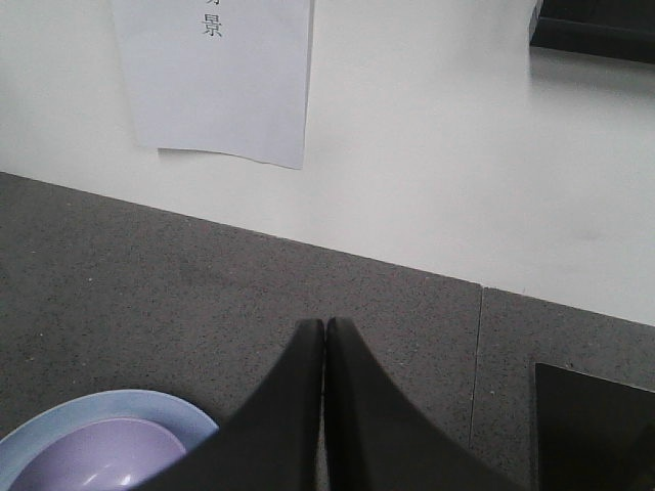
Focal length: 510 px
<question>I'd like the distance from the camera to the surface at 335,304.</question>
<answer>approx. 59.4 cm</answer>
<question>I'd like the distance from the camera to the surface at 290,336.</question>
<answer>approx. 55.4 cm</answer>
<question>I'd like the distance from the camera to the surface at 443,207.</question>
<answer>approx. 58.4 cm</answer>
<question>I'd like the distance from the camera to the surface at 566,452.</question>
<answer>approx. 45.5 cm</answer>
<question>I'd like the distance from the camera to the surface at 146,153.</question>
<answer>approx. 67.5 cm</answer>
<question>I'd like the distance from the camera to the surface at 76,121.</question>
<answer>approx. 68.0 cm</answer>
